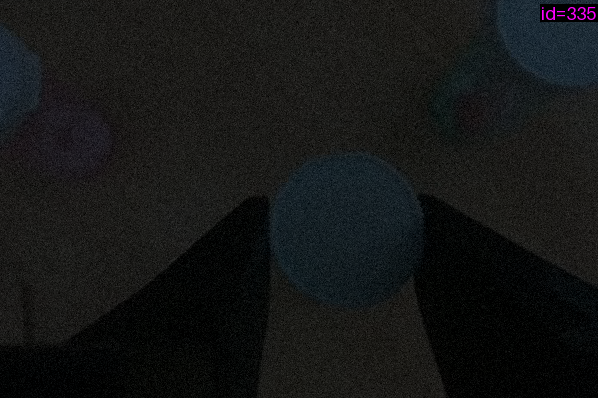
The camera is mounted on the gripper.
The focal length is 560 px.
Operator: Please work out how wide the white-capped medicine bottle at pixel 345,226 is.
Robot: 25 mm
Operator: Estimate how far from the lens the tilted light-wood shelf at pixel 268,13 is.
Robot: 167 mm
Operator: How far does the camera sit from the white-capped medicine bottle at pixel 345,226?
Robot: 91 mm
